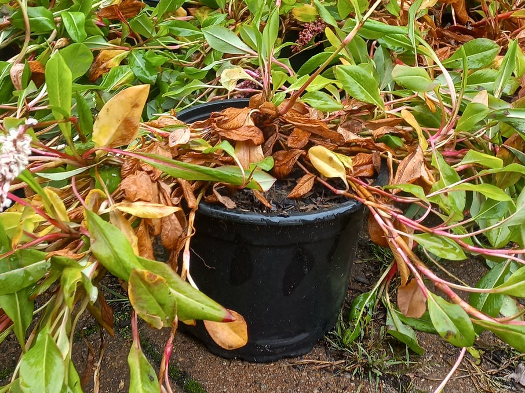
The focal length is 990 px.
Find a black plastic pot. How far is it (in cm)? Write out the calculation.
Position in the image: (272, 269)
Opposite edges: (200, 106), (307, 352)
Size in pixels = sqrt((307 - 200)**2 + (352 - 106)**2) = 268 px
True size ~ 24.5 cm
Distance = focal length * true size / size in pixels = 990 * 24.5 / 268 = 90.5 cm
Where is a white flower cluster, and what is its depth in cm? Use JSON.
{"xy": [8, 165], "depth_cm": 63.8}
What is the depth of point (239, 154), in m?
0.878
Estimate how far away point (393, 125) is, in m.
0.935
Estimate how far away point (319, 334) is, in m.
0.968
